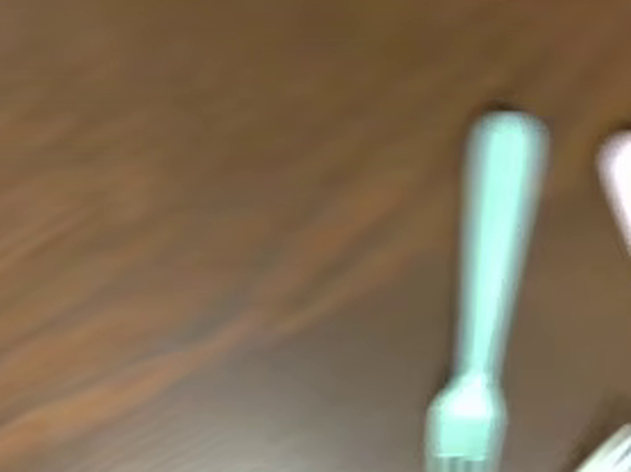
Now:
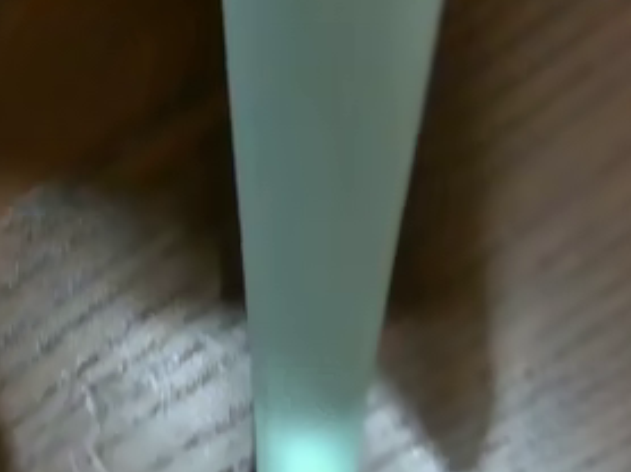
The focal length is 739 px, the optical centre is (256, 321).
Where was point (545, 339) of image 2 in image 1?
[563, 323]
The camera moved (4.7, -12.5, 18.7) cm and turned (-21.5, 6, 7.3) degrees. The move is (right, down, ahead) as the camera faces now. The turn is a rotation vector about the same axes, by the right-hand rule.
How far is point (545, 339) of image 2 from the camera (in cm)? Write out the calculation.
Match in image 1: (563, 323)
Lens distortion: small
Without the rotation = (563, 323) rotated by (21.5, -6, -7.3) degrees = (476, 1)
Disparity in y = 1 − 339 = -338 px
Pixels from centre = 1 − 321 = -320 px
Depth = (focal length × move down − pixels from centre × move ahead) / disparity = (739 × (-12.5) − (-320) × 18.7) / (-338) = (-9237.5 − (-5984)) / (-338) = -3253.5 / (-338) = 9.6 cm
